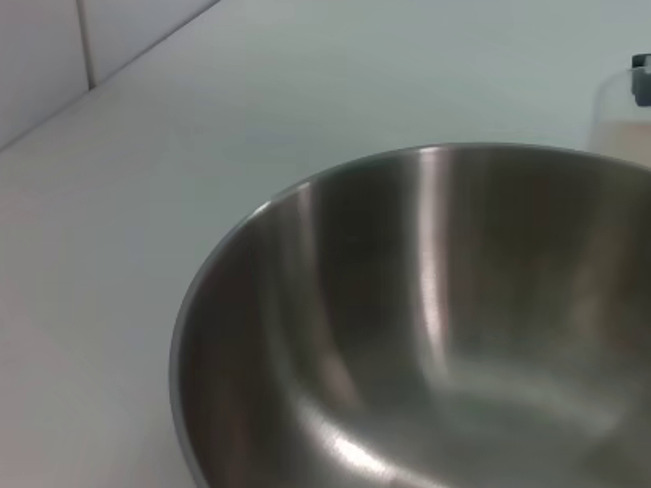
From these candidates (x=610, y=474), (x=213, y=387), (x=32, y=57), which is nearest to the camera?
(x=213, y=387)

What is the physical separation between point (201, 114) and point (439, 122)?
0.449ft

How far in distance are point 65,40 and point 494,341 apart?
303mm

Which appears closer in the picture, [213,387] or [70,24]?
[213,387]

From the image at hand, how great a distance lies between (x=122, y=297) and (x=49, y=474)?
9.6 centimetres

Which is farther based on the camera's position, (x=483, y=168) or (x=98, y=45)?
(x=98, y=45)

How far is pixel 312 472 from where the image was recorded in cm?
35.3

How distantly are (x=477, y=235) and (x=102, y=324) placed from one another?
0.17 metres

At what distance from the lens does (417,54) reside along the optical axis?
24.11 inches

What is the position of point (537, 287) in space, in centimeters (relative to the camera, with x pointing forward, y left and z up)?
(38.9, -8.5, -1.7)

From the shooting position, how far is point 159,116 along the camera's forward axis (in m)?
0.55

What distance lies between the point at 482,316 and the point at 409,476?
7.4 cm

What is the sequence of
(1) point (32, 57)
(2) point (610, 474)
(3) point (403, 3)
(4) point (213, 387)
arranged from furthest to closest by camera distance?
(3) point (403, 3) > (1) point (32, 57) > (2) point (610, 474) > (4) point (213, 387)

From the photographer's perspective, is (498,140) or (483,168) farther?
(498,140)

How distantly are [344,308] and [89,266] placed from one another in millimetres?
144

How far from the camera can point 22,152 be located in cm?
52.2

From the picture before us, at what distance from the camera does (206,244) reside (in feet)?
1.52

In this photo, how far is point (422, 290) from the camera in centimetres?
38.4

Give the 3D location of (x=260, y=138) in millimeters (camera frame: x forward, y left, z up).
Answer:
(535, 36, 59)

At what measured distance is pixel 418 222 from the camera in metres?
0.38

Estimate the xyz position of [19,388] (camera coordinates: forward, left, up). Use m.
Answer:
(0.393, 0.122, -0.058)

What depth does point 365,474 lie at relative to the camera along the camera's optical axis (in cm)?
35.5

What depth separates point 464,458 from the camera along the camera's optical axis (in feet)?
1.19
